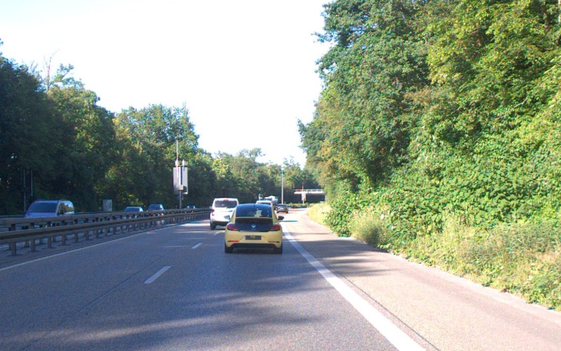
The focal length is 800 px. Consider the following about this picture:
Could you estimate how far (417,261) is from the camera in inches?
840

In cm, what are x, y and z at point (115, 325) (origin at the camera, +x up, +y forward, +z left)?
(-176, 971, 203)

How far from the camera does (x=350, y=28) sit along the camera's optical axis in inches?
1792

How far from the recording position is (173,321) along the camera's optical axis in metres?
10.1

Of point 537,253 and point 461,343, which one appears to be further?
point 537,253

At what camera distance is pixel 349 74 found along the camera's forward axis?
149ft

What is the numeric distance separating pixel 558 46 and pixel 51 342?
765 inches

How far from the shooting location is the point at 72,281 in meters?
14.9

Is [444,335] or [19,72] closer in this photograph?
[444,335]

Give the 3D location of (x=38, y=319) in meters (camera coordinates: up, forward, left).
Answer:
(-1.77, 10.16, 3.11)

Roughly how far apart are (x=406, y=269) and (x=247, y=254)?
20.1 feet

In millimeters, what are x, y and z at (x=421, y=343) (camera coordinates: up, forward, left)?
(-1775, 8841, -1557)

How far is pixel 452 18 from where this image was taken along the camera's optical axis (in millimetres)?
27092

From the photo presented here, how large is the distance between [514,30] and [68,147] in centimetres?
5824

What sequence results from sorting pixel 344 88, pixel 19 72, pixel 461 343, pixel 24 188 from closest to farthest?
pixel 461 343, pixel 344 88, pixel 19 72, pixel 24 188

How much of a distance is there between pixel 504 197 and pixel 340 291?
10550mm

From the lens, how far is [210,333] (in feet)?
30.5

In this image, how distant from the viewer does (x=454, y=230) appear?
20966 mm

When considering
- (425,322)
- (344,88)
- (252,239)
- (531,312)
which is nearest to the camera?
(425,322)

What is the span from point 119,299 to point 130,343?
379 centimetres

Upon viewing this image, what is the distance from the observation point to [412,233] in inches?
968

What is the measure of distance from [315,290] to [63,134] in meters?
64.5

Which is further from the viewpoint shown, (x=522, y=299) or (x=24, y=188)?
(x=24, y=188)
